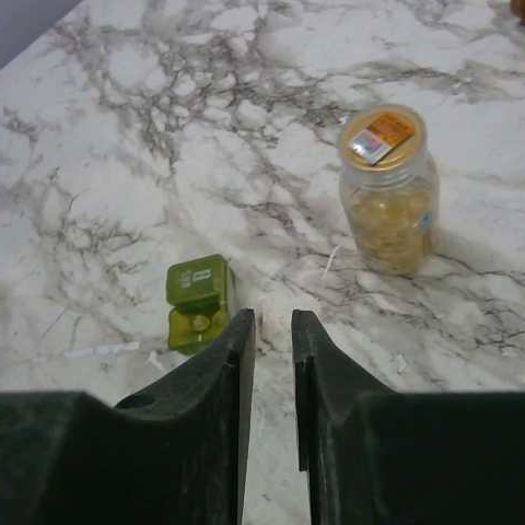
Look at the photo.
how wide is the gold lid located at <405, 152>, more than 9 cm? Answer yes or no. No
